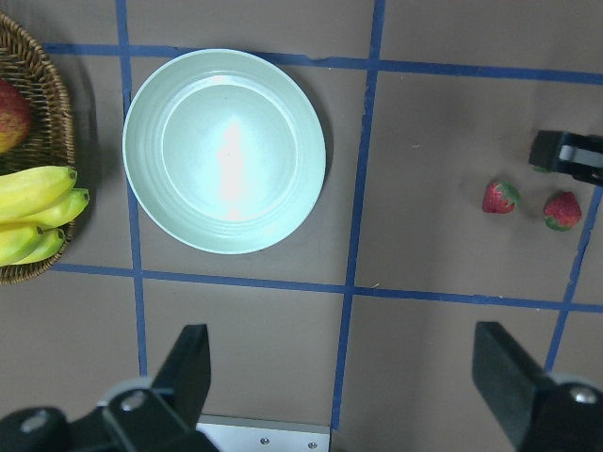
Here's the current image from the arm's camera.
Point (x=366, y=48) — depth? A rough figure will do. Write numbers in words.
Answer:
four hundred five millimetres
Point (x=134, y=322) — depth? A rough figure will do. Write numbers in words.
Answer:
five hundred twelve millimetres
Point (x=185, y=392) — depth? A rough figure will do. Write numbers in words.
Answer:
one hundred seventeen millimetres
Point (x=560, y=438) — depth? A rough figure will do. Write numbers in words.
Answer:
eighty millimetres
Point (x=484, y=121) — depth? A rough figure will do. Write numbers in words.
Answer:
four hundred twenty-three millimetres
Point (x=18, y=292) — depth? A rough figure will do. Write numbers in words.
Answer:
five hundred seven millimetres
